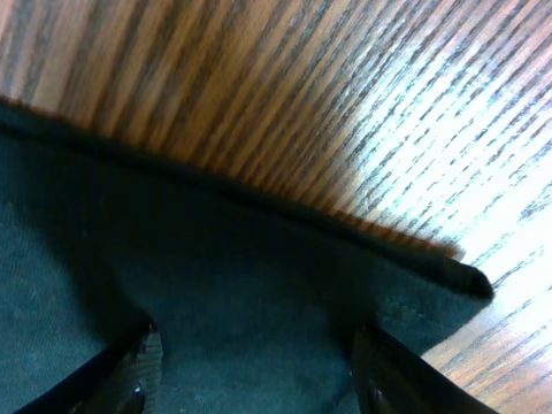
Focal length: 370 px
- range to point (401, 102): 67 millimeters
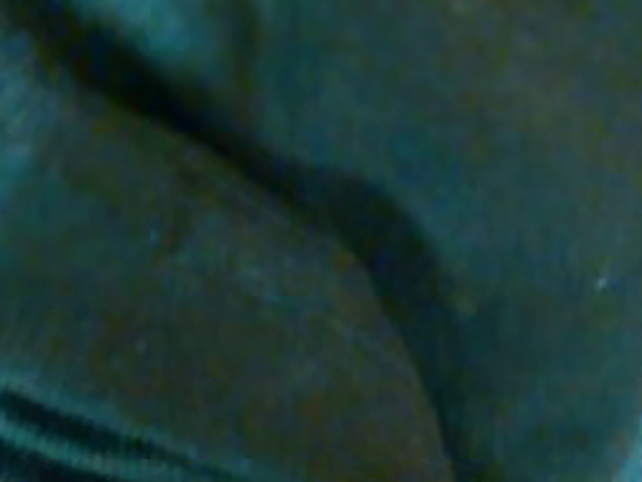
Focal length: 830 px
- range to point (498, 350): 159 millimeters
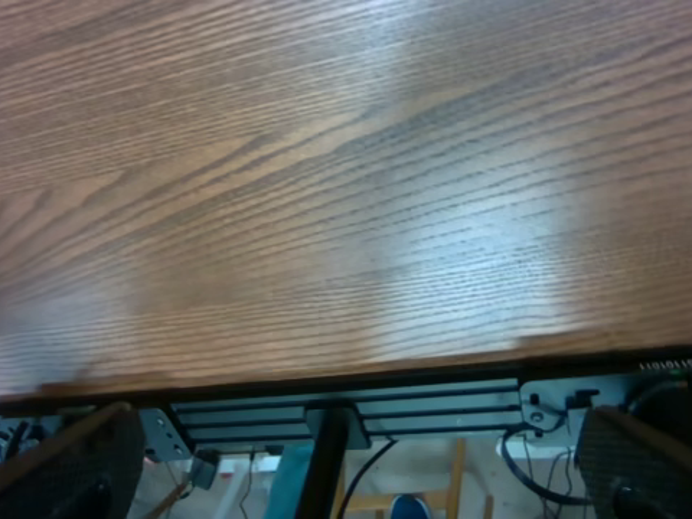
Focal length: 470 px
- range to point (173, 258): 364 millimeters
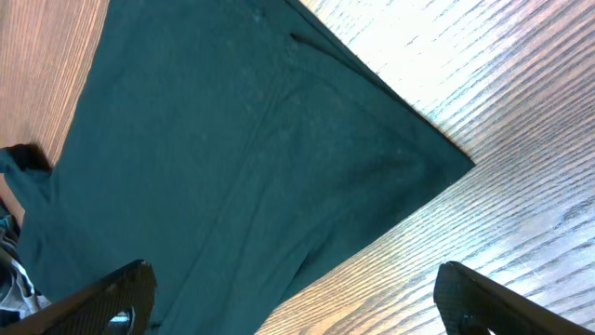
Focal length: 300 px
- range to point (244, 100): 255 millimeters
